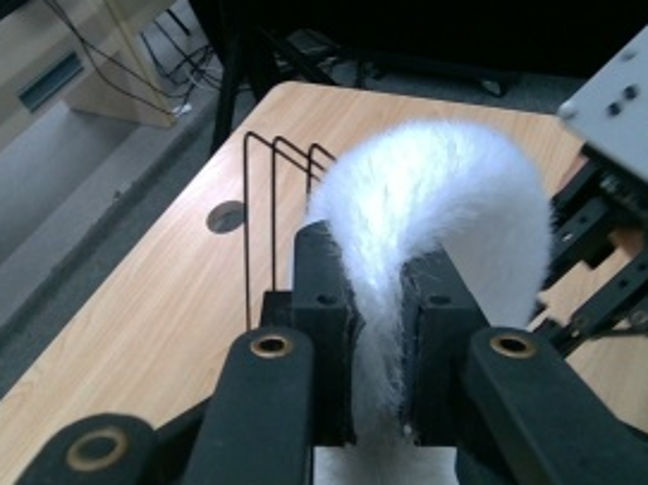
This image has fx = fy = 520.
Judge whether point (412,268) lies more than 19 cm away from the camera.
no
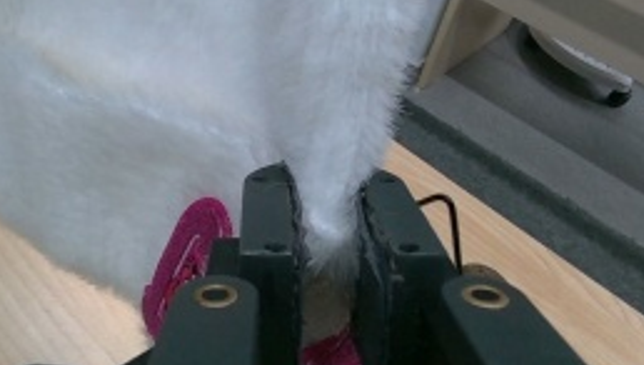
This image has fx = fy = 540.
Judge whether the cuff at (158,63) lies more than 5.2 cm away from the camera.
yes
